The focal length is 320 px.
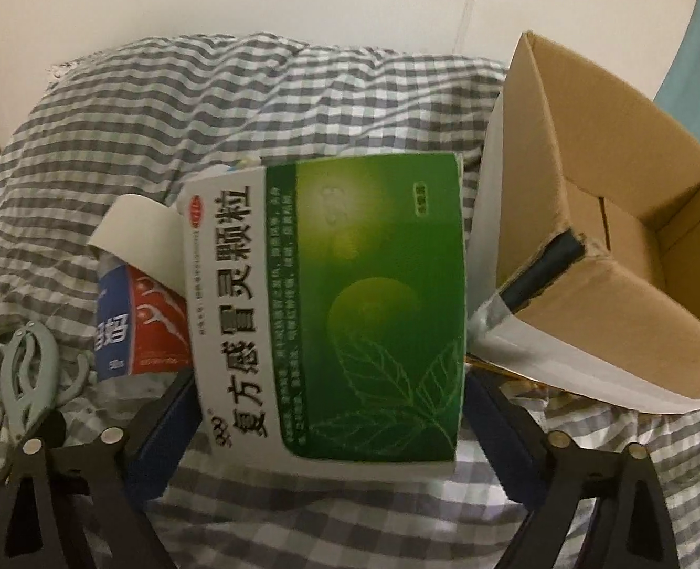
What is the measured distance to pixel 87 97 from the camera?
18.6cm

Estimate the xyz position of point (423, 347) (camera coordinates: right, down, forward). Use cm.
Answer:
(1.7, 1.5, 7.3)

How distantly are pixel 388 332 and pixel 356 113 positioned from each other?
22.0 centimetres

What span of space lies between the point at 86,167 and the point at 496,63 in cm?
39.0

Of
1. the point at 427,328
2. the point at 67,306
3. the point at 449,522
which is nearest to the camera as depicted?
the point at 427,328

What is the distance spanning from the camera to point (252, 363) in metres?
0.08

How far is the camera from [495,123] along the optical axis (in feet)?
0.57

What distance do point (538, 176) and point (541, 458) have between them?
0.08 m

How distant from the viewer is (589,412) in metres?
0.13

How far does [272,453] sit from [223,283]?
5.0cm

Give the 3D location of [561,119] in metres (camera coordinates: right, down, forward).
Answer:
(0.156, -0.118, 0.176)

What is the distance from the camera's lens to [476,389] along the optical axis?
0.09 metres

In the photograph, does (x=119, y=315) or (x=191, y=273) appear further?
(x=119, y=315)

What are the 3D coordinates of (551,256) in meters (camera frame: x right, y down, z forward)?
(0.053, -0.007, 0.073)

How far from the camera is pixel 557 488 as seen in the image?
1.93 inches

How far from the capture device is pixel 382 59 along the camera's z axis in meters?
0.26

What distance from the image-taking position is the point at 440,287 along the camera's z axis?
0.235 feet

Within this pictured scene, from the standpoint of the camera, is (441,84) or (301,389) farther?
(441,84)

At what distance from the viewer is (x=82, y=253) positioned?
7.30 inches

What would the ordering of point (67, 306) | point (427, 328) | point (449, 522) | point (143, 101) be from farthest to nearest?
point (143, 101) > point (67, 306) > point (449, 522) > point (427, 328)

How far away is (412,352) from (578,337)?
0.07m

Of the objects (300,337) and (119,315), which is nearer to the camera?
(300,337)

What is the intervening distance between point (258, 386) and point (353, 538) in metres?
0.07
